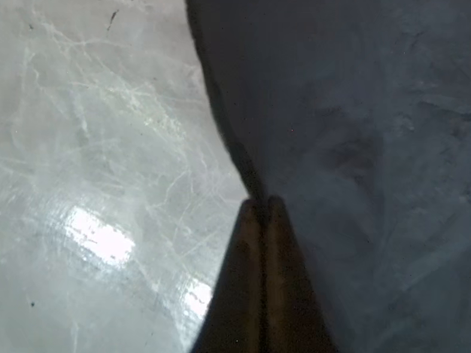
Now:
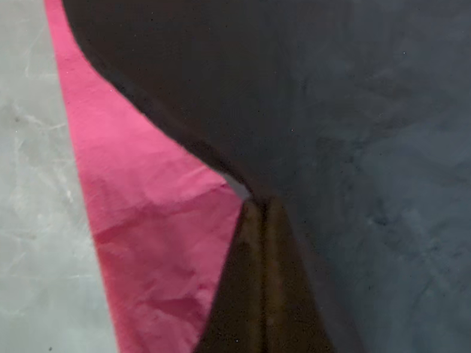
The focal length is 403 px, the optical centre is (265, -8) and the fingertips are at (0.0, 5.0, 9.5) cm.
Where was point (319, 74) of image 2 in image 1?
[434, 31]
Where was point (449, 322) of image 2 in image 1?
out of view
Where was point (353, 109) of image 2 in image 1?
[466, 76]
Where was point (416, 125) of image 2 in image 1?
out of view
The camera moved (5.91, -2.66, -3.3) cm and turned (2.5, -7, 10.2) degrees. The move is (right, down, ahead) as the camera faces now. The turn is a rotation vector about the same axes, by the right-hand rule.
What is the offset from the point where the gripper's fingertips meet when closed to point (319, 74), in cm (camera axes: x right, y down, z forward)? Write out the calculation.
Match in image 1: (434, 31)
Lens distortion: small
With the camera's turn undone = (434, 31) rotated by (-2.5, 7, -10.2) degrees = (502, 15)
Shift in x = 502 - 319 = 183 px
Pixels from centre = 502 - 265 = 237 px
Depth = (focal length × move right - pixels from centre × move ahead) / shift = (403 × 5.91 - 237 × (-3.3)) / 183 = (2381.73 - (-782.1)) / 183 = 3163.83 / 183 = 17.3 cm
Right of the camera ≈ 2.3 cm
Down from the camera ≈ 3.3 cm
Offset = (right, down, depth) - fingertips = (2.3, 3.3, 17.3) - (0.0, 5.0, 9.5) = (2.3, -1.7, 7.8) cm
Would closing now pinch that exact spot? no
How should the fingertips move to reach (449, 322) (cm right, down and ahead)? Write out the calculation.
Match in image 1: out of view, so can't triangulate
Depth by eye ≈ 16.6 cm
Right of the camera ≈ 7.6 cm
Down from the camera ≈ 12.8 cm
Offset = (right, down, depth) - fingertips = (7.6, 12.8, 16.6) - (0.0, 5.0, 9.5) = (7.6, 7.8, 7.1) cm
Would closing now pinch that exact spot? no
